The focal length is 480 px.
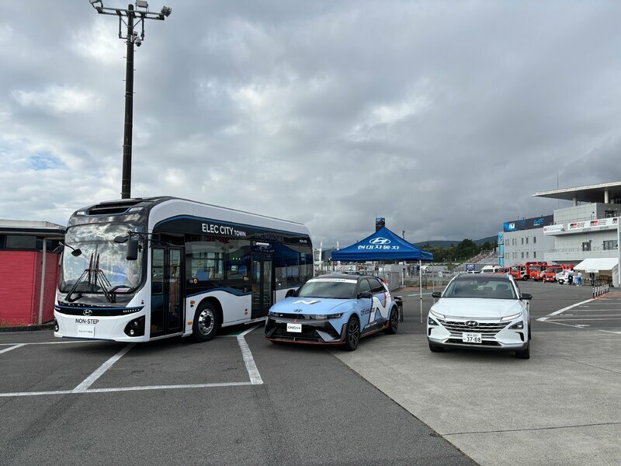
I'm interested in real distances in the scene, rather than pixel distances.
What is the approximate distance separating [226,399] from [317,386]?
1.35m

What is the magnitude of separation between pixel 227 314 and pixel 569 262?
7931 cm

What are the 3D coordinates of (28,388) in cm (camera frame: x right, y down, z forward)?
(-392, 216, 671)

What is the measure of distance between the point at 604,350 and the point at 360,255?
25.9 ft

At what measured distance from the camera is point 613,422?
527 cm

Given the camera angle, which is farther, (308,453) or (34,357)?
(34,357)

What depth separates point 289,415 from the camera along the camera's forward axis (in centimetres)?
547

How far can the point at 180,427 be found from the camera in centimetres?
509

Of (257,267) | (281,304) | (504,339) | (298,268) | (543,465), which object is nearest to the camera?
(543,465)

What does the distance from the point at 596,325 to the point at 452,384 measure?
10370 millimetres

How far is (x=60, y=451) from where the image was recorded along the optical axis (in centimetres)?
444

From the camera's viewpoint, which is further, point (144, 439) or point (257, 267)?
point (257, 267)

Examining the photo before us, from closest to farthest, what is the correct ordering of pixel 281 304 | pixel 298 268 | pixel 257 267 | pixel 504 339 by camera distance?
pixel 504 339, pixel 281 304, pixel 257 267, pixel 298 268

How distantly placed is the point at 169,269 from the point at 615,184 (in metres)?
86.7

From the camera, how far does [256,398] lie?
6215 millimetres

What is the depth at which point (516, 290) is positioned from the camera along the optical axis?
9789 millimetres

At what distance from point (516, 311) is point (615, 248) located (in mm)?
70016

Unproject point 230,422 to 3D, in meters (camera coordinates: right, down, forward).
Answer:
(-0.87, 2.06, 5.25)

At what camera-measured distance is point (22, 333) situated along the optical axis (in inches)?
497

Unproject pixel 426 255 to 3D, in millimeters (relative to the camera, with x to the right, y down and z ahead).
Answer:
(3849, 734, 15992)

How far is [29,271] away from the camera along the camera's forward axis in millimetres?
13453

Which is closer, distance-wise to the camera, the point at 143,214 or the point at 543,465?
the point at 543,465

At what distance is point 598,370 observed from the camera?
7.89m
